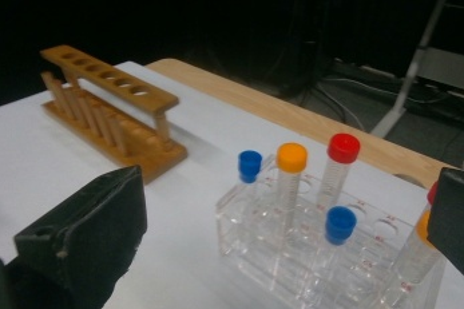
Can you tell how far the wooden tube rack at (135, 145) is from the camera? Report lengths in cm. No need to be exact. That's 36 cm.
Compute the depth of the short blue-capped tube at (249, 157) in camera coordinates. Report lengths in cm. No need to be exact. Looks like 20 cm.
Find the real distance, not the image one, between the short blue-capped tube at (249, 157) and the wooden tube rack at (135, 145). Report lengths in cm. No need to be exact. The distance is about 22 cm.
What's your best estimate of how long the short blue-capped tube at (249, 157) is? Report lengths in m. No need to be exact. It measures roughly 0.02 m.
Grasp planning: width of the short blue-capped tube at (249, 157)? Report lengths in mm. Looks like 14 mm.
